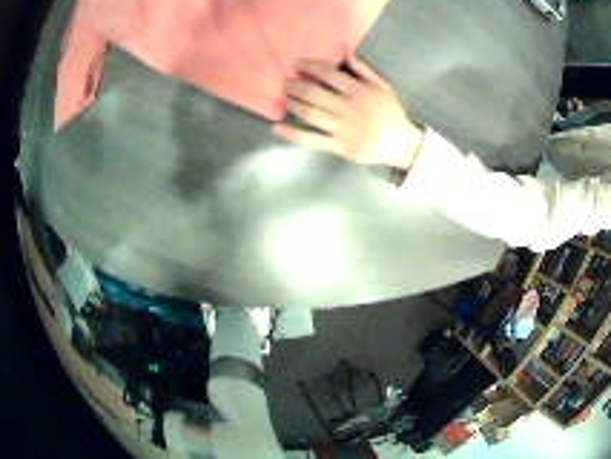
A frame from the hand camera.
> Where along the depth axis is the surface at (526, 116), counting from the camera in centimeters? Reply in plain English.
The surface at (526, 116) sits about 23.5 cm away.
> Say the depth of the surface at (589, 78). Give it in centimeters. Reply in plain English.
About 27.4 cm.
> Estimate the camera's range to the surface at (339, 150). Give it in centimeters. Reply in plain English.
Looks like 21.7 cm.
